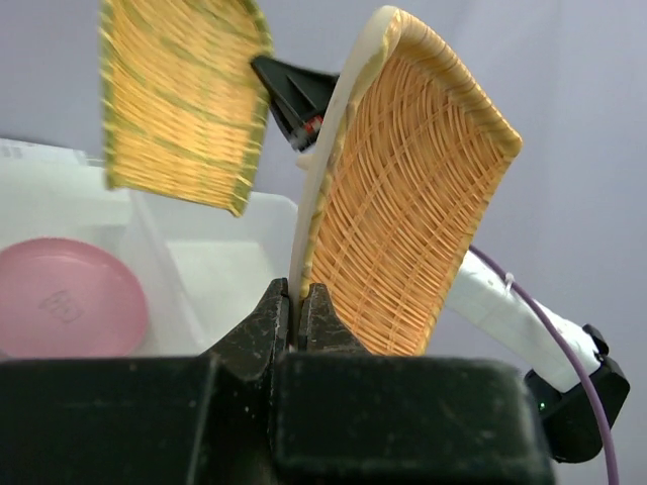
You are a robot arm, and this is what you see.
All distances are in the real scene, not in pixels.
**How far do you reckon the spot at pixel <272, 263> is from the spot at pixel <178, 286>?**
roughly 37.9 cm

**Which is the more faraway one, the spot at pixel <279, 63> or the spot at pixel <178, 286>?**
the spot at pixel <178, 286>

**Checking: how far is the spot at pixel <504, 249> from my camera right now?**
roughly 73.8 cm

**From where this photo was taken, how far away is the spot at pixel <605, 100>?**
roughly 64.1 cm

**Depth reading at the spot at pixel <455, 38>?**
roughly 74.4 cm

